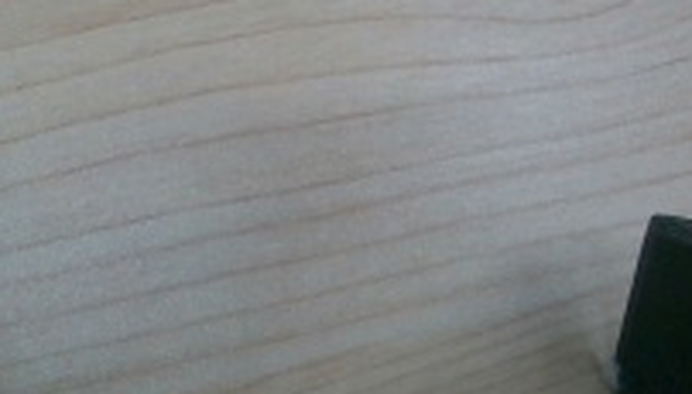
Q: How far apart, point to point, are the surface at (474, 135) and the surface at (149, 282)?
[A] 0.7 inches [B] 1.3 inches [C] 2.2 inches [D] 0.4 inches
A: [C] 2.2 inches
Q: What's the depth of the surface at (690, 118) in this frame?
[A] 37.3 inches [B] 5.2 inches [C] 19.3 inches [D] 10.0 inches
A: [B] 5.2 inches
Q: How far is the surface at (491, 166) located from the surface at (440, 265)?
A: 0.7 inches
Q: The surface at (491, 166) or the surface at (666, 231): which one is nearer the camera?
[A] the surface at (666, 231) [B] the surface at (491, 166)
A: [A] the surface at (666, 231)
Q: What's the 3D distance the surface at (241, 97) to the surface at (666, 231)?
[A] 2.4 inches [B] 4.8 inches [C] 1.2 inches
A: [A] 2.4 inches
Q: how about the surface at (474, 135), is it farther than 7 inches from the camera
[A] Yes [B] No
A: [B] No
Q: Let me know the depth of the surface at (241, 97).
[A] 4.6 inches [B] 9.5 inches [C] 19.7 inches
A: [A] 4.6 inches
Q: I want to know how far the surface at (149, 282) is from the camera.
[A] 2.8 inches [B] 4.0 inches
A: [B] 4.0 inches
